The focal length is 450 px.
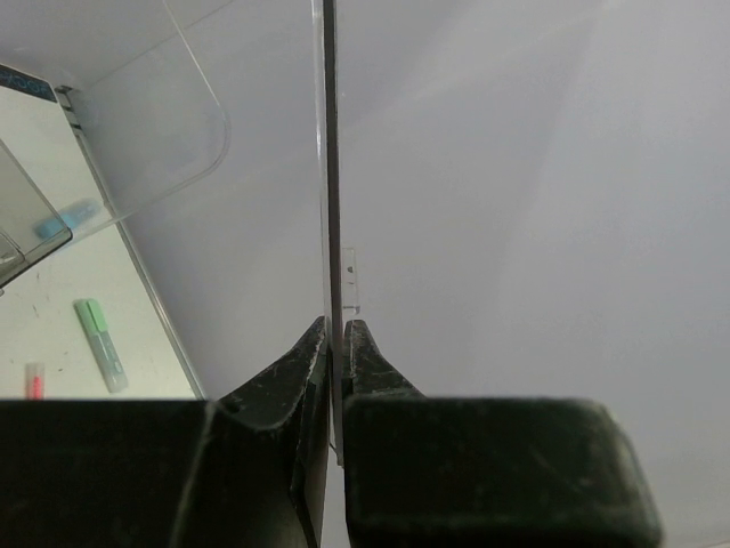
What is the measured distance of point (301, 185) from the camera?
68.2cm

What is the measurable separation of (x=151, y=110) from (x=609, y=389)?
2.677ft

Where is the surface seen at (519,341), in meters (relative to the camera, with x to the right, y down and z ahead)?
(0.241, 0.094, 0.659)

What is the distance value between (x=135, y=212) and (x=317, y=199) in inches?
12.01

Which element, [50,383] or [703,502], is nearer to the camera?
[50,383]

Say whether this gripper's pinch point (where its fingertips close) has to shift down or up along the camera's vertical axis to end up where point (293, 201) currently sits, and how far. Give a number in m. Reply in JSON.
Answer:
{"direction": "up", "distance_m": 0.134}

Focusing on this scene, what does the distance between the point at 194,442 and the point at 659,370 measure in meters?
0.757

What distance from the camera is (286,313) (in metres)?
0.713

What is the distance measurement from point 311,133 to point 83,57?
34.5 centimetres

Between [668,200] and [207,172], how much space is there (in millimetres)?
670

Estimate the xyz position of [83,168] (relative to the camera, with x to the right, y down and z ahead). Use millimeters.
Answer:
(-395, -159, 642)

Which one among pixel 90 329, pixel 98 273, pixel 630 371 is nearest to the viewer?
pixel 90 329

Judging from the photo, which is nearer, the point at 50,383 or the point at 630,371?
the point at 50,383

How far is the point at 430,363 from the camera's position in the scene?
2.240 ft

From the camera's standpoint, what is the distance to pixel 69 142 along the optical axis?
0.635m

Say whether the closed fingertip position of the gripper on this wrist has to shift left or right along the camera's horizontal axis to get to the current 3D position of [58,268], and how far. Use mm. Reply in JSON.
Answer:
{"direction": "left", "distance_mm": 351}

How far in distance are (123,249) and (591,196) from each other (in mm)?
675

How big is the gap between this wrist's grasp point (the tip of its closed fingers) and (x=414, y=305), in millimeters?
535

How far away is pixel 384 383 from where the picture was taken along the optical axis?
89 millimetres

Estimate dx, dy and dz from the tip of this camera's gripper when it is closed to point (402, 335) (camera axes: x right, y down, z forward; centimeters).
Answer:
(7.5, 7.0, 53.5)

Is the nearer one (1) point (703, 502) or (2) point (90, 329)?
(2) point (90, 329)

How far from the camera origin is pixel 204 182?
0.703m

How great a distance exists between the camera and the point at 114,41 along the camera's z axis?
0.635 m

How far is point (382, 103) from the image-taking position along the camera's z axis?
0.646 meters

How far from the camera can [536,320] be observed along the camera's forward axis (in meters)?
0.651

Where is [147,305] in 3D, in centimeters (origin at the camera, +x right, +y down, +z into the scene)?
(-30.7, 4.0, 65.7)

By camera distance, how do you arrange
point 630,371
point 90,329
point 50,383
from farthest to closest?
point 630,371
point 90,329
point 50,383
